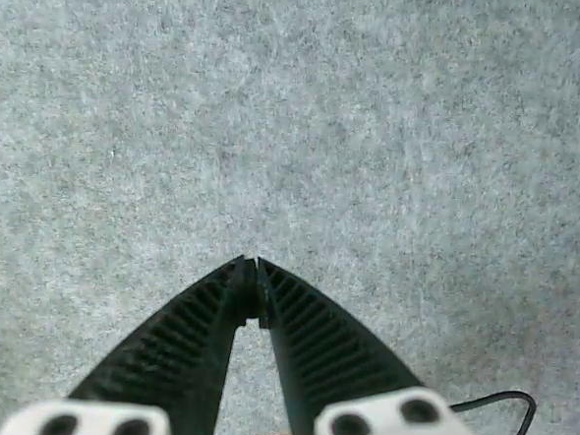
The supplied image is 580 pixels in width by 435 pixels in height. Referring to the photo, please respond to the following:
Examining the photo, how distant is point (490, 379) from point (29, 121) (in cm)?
29.1

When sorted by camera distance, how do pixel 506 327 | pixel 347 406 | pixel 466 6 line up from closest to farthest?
pixel 347 406 → pixel 466 6 → pixel 506 327

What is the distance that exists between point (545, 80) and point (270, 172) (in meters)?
0.136

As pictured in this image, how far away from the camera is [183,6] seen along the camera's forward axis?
21.0 cm

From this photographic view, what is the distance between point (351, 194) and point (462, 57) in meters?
0.082

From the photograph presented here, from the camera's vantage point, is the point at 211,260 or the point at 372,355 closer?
the point at 372,355

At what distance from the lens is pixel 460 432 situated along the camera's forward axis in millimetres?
75

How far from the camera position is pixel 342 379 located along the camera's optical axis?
0.089 metres

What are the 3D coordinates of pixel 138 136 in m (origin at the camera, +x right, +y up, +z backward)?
(-0.079, 0.042, -0.232)

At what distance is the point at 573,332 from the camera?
246 millimetres

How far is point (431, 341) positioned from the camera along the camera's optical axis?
255 mm

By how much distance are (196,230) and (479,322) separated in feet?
0.535

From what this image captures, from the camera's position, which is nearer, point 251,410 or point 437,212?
point 437,212

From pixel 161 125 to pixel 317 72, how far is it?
0.084m

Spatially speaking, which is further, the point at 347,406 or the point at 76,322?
the point at 76,322

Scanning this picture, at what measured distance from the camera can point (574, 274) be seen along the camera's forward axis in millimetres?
236

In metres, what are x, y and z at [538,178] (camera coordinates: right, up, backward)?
(0.122, 0.019, -0.222)

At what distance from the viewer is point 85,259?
25.8cm

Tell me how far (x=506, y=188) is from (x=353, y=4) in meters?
0.116

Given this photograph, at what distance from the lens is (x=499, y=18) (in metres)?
0.201

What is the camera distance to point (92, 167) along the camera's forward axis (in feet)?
0.786

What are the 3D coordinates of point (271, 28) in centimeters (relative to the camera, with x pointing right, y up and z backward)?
(-0.9, 8.9, -20.9)

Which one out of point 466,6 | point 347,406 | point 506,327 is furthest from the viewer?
point 506,327
